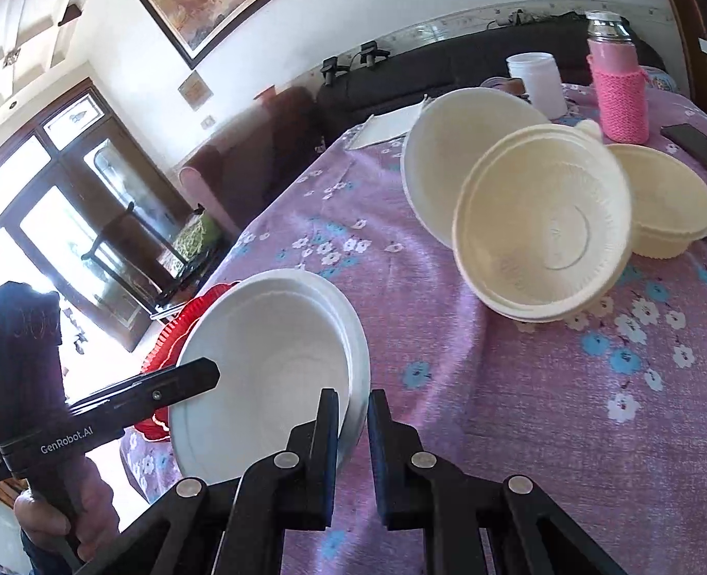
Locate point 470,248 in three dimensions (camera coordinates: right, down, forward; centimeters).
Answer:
(9.3, -3.2, 23.9)

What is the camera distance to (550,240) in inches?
8.43

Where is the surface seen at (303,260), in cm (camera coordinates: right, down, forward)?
(-6.6, -3.6, 40.9)

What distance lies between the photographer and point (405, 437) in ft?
0.29

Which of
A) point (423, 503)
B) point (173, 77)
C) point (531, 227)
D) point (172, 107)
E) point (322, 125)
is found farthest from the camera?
point (172, 107)

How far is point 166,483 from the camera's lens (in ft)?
0.76

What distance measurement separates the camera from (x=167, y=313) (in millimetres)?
1374

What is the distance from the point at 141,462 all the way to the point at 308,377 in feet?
0.95

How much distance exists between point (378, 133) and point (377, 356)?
566mm

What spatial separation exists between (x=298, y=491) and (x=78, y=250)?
11.068 feet

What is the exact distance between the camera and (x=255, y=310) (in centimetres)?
17.7

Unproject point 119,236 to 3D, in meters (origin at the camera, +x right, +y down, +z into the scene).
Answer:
(-1.245, -0.303, 1.337)

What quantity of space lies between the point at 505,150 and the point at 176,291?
5.216 feet

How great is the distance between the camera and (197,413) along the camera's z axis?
0.16 m

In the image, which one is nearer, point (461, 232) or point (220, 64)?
point (461, 232)

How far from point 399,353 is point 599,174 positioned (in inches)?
8.04

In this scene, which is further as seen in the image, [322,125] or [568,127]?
[322,125]

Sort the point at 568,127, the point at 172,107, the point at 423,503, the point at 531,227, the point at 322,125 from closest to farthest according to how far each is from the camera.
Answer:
the point at 423,503, the point at 568,127, the point at 531,227, the point at 322,125, the point at 172,107

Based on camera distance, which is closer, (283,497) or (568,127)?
(283,497)

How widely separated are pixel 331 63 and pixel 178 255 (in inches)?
55.98

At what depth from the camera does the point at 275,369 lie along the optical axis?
175mm

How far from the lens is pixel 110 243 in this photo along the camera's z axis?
1.29 meters

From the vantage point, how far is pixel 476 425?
17.2 centimetres
